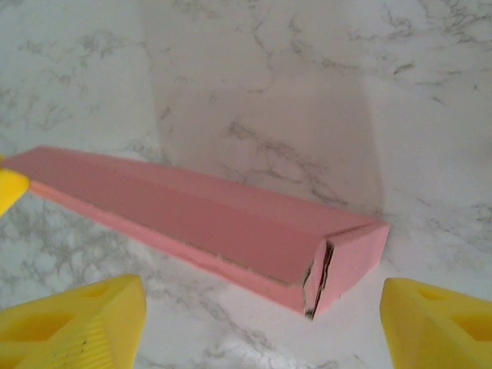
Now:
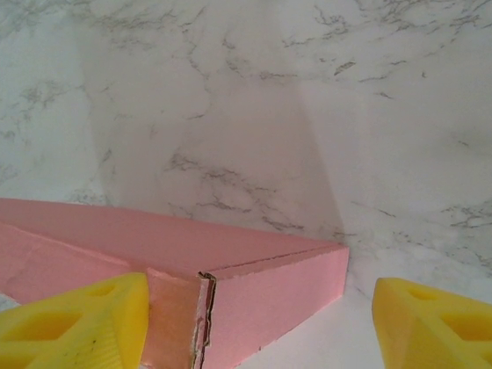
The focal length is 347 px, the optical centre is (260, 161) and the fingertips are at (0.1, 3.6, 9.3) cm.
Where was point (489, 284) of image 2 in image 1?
out of view
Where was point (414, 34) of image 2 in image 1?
[473, 49]
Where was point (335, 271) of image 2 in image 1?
[377, 243]
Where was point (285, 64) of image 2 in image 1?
[349, 56]
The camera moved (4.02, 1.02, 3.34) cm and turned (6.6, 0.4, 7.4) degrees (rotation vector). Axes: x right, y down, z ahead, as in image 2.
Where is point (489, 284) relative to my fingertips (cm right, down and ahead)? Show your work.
Same point in image 1: out of view, so can't triangulate
Depth by eye ≈ 16.3 cm
Right of the camera ≈ 10.9 cm
Down from the camera ≈ 5.9 cm
From the fingertips = (right, down, depth) − fingertips = (10.9, 5.9, 16.3) − (0.1, 3.6, 9.3) = (10.8, 2.3, 7.0) cm
Between the fingers? no
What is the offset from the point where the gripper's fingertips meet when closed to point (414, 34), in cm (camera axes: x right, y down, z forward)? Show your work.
Same point in image 1: (473, 49)
Lens distortion: small
Corrected for the turn = (473, 49) rotated by (-6.6, -0.4, -7.4) degrees = (450, 67)
Parallax in x = 450 − 414 = 36 px
Pixels from centre = 450 − 260 = 190 px
Depth = (focal length × move right − pixels from centre × move ahead) / parallax = (347 × 4.02 − 190 × 3.34) / 36 = (1394.94 − 634.6) / 36 = 760.34 / 36 = 21.1 cm
Right of the camera = (x − centre x) × depth / focal length = (414 − 260) × 21.1 / 347 = 9.4 cm
Down from the camera = (y − centre y) × depth / focal length = (34 − 161) × 21.1 / 347 = -7.7 cm
From the fingertips = (right, down, depth) − fingertips = (9.4, -7.7, 21.1) − (0.1, 3.6, 9.3) = (9.3, -11.3, 11.8) cm
Between the fingers? no
